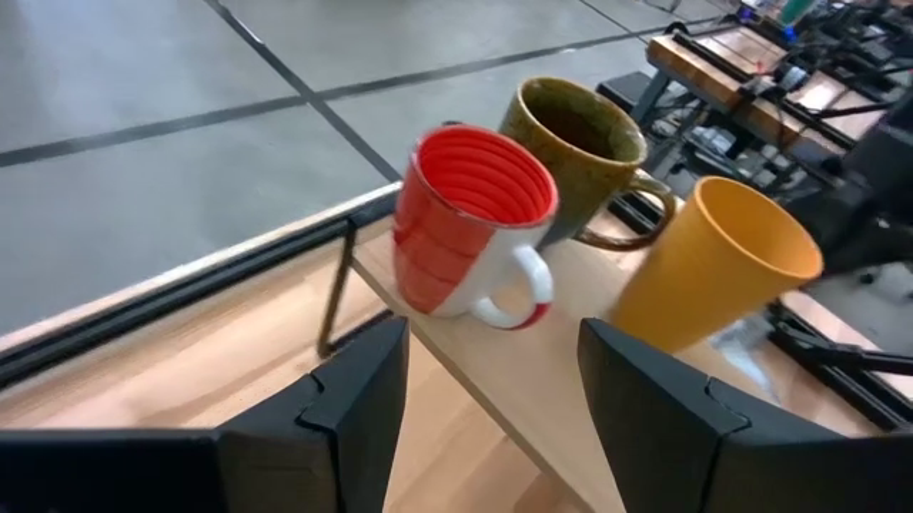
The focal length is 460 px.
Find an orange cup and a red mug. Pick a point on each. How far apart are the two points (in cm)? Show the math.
Orange cup: pixel (713, 264), depth ~ 27.5 cm
Red mug: pixel (464, 221), depth ~ 23.1 cm
Gap across the image ~ 15.2 cm
Depth gap = 27.5 - 23.1 = 4.4 cm
Straight-line distance = sqrt(gap across the image**2 + depth gap**2) = sqrt(15.2**2 + 4.4**2) = 15.8 cm
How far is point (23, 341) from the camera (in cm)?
34.3
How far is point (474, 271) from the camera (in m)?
0.255
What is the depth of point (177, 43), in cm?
209.3
